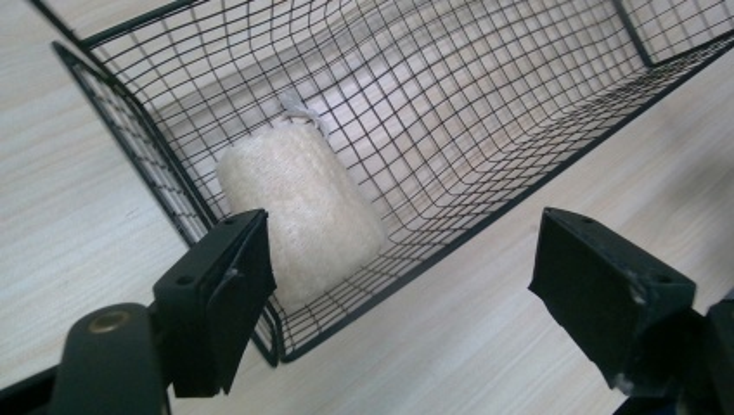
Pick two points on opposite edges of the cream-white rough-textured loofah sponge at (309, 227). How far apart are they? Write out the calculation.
Actual size ≈ 7.8 cm
Edges: (255, 133), (342, 283)
Size in pixels = √((342 - 255)² + (283 - 133)²) = 173 px
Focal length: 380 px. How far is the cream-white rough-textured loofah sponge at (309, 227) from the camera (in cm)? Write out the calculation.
Distance from the camera = focal length × actual size / size in pixels = 380 × 7.8 / 173 = 17.1 cm
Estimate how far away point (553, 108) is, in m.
0.288
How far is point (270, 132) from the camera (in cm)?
17.2
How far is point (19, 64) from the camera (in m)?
0.197
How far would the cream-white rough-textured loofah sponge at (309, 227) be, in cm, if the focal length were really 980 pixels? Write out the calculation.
Distance from the camera = focal length × actual size / size in pixels = 980 × 7.8 / 173 = 44.2 cm
